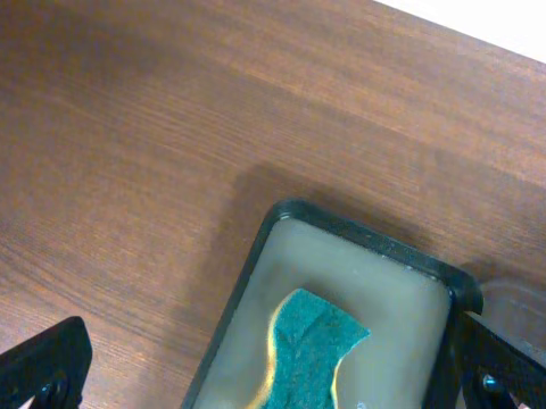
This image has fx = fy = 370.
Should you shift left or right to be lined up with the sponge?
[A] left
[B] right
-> B
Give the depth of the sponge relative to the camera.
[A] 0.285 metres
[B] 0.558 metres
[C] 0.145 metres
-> A
